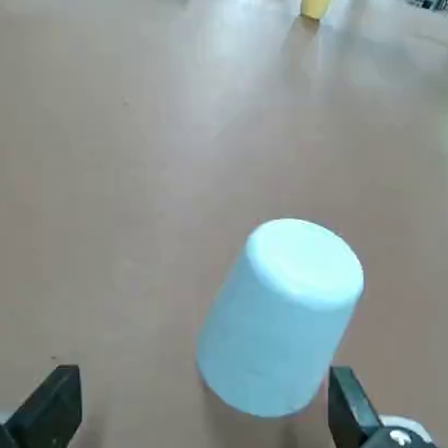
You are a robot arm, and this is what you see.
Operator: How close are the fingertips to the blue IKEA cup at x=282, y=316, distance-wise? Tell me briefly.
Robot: approx 4.8 centimetres
